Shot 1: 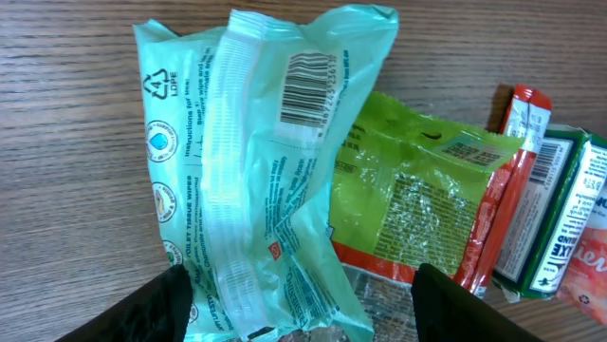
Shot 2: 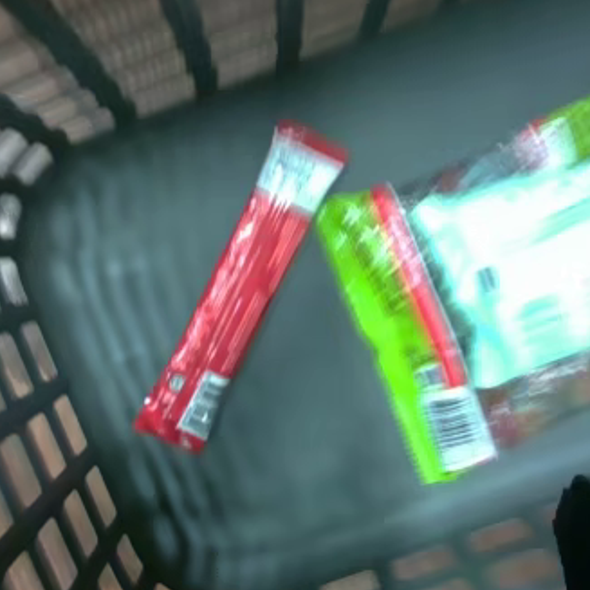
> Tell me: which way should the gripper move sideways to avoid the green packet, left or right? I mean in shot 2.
Left.
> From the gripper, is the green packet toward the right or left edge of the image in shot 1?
Right.
